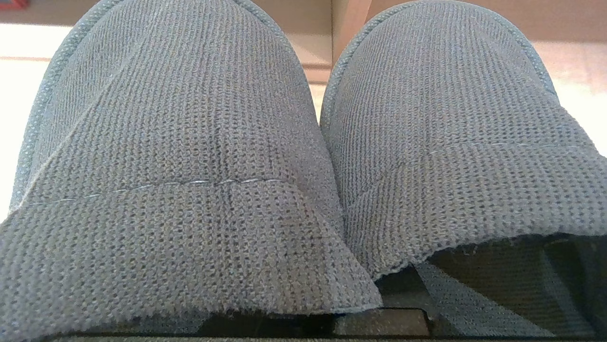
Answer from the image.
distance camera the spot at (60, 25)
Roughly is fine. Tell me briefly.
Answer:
Approximately 0.62 m.
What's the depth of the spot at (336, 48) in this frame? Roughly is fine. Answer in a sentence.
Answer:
It's 0.59 m away.
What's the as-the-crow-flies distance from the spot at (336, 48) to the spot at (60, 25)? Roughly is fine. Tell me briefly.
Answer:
Around 0.57 m.
